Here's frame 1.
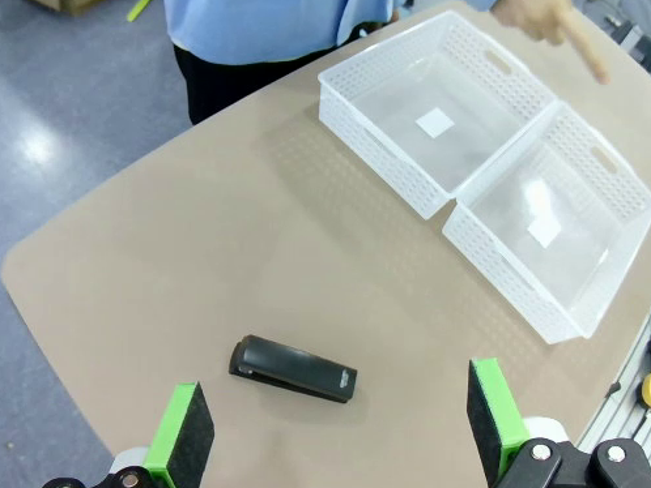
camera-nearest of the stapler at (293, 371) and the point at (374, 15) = The stapler at (293, 371).
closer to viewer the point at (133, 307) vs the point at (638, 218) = The point at (133, 307).
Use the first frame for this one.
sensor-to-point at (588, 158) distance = 0.622 m.
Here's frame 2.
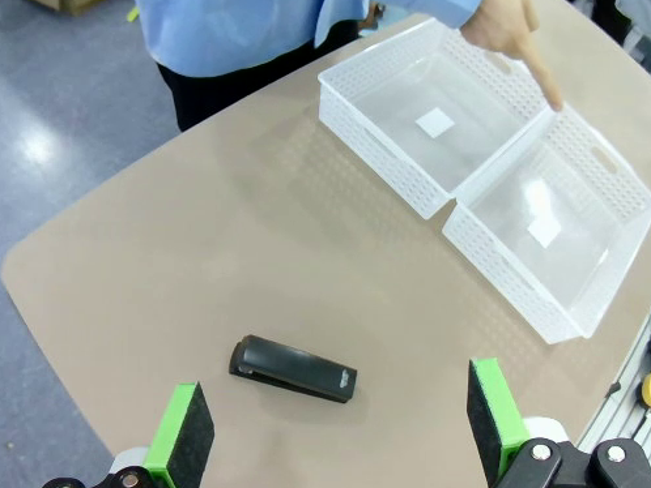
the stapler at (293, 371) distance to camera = 0.410 m.
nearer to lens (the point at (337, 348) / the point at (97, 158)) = The point at (337, 348).
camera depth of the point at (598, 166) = 0.618 m.
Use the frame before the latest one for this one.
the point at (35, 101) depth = 1.603 m.
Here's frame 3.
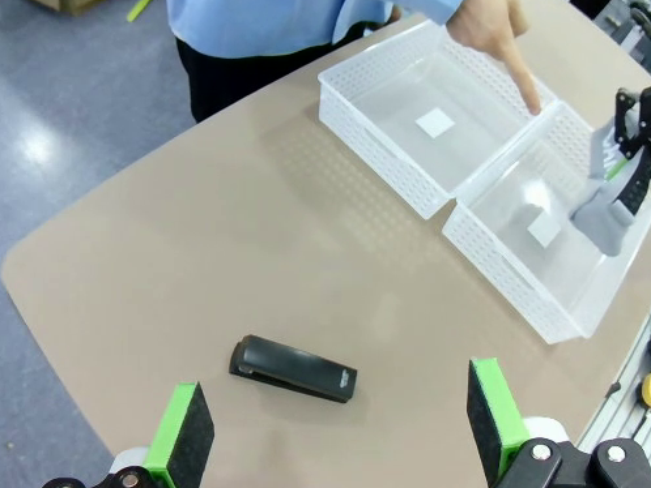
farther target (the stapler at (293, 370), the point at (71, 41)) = The point at (71, 41).
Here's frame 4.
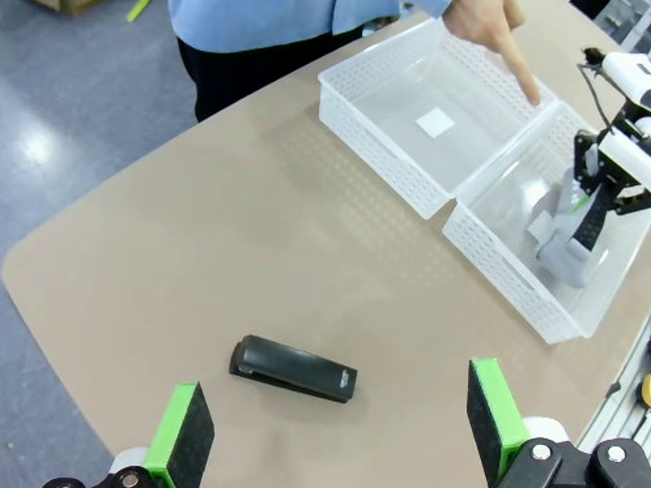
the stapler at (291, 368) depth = 0.410 m.
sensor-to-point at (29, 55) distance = 1.704 m.
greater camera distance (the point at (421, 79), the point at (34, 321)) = The point at (421, 79).
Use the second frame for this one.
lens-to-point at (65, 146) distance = 1.539 m.
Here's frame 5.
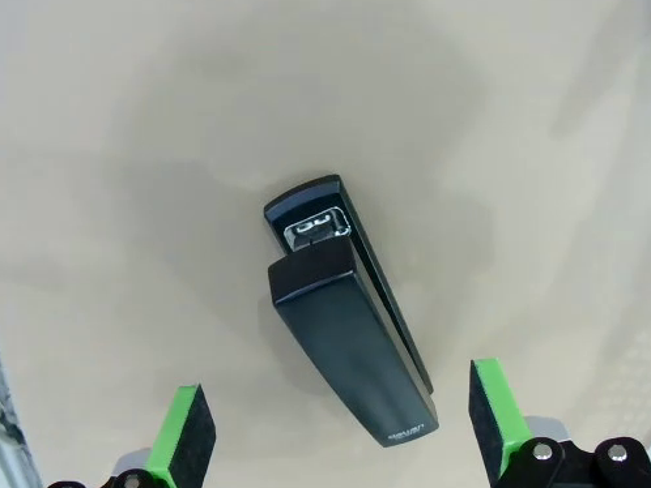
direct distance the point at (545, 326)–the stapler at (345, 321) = 0.129 m.
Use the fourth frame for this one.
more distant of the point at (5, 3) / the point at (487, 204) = The point at (5, 3).
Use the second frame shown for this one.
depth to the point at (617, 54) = 0.861 m.
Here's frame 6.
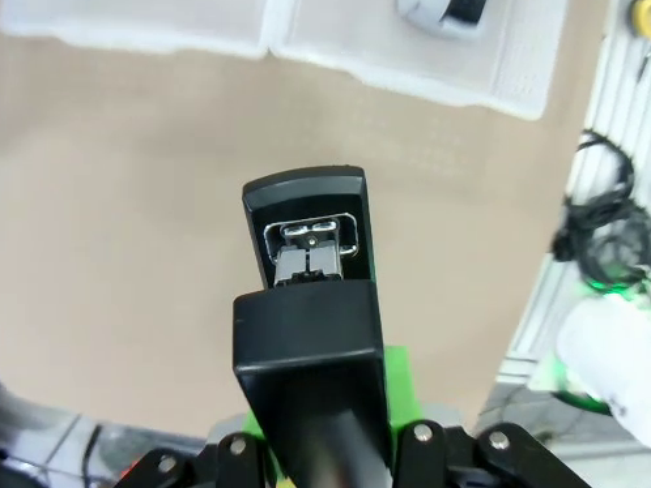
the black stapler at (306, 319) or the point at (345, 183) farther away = The point at (345, 183).
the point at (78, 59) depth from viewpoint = 0.357 m.
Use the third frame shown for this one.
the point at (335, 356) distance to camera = 0.472 m.
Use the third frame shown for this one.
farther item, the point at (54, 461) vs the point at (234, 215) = The point at (54, 461).
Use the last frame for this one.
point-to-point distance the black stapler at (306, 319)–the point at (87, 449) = 1.848 m.
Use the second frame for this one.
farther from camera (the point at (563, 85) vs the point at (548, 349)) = The point at (563, 85).
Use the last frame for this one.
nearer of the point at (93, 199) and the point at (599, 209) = The point at (93, 199).
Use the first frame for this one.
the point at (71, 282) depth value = 0.451 m.
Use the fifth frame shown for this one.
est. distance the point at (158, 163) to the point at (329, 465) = 0.189 m.
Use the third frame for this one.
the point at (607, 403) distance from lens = 0.650 m.
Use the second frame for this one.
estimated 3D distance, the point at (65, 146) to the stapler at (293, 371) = 1.532 m.
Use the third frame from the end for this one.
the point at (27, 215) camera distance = 1.399 m.
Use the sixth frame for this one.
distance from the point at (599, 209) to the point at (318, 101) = 0.444 m.
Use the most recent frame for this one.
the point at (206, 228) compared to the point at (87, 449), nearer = The point at (206, 228).
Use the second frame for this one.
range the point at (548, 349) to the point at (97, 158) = 1.546 m.
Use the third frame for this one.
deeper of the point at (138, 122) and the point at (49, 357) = The point at (138, 122).
